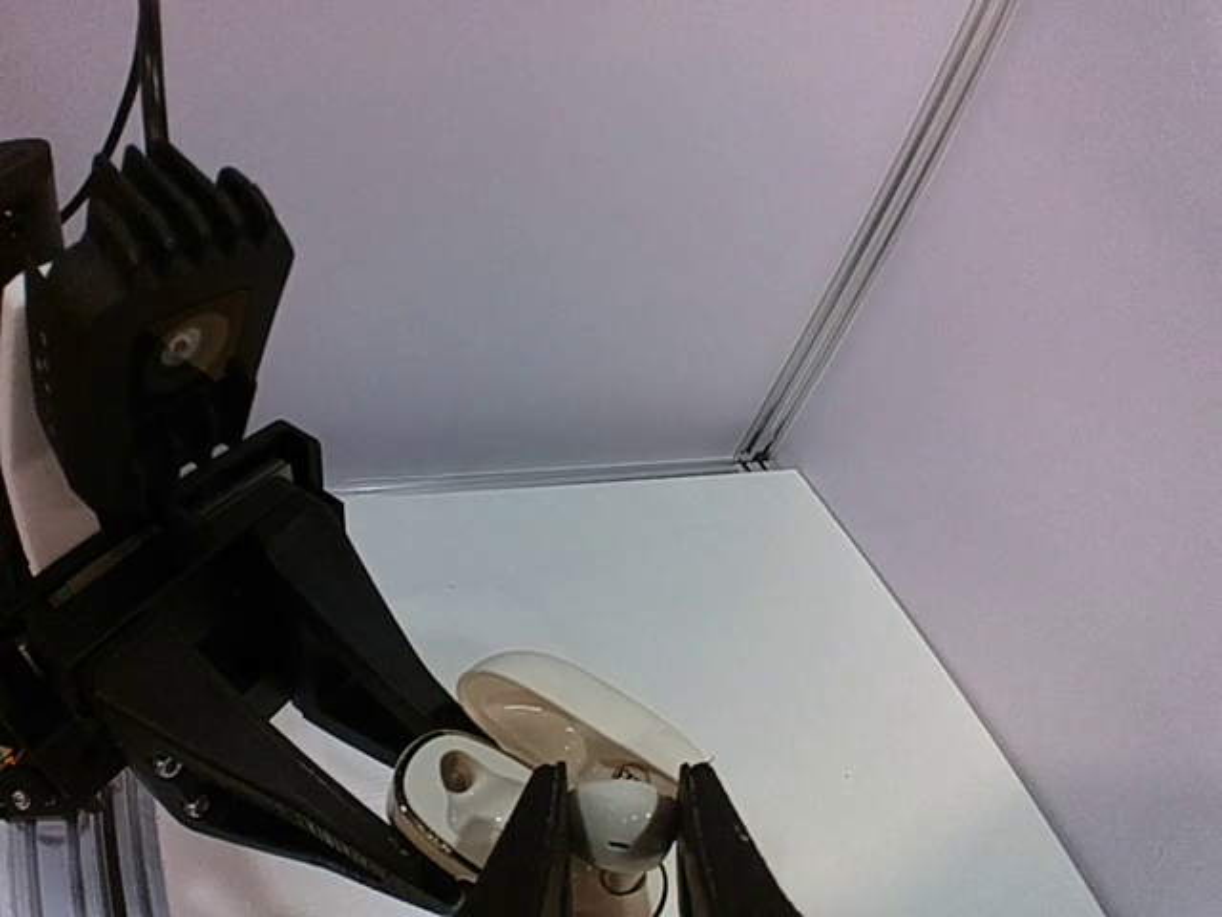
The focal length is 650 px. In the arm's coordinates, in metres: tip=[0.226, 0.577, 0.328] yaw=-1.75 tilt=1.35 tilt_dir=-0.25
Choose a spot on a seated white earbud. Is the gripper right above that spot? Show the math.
Seated white earbud: at (621, 822)
Where the gripper would land: (621, 792)
Gap right in the picture: about 0.000 m
Gap up in the picture: about -0.004 m
Picture right, in the arm's axes = (cos(yaw), sin(yaw)) = (cos(-1.75), sin(-1.75)) = (-0.178, -0.984)
Picture up, in the arm's axes = (-sin(yaw), cos(yaw)) = (0.984, -0.178)
Move = gap right * picture right + gap up * picture up = 0.000 * (-0.178, -0.984) + (-0.004) * (0.984, -0.178) = (-0.004, 0.001) m
Goal = tip + move = (0.226, 0.577) + (-0.004, 0.001) = (0.222, 0.578) m
Distance to move = sqrt((-0.004)^2 + 0.001^2) = 0.004 m
Lined up (within 0.02 m)? 0.004 < 0.02, so yes
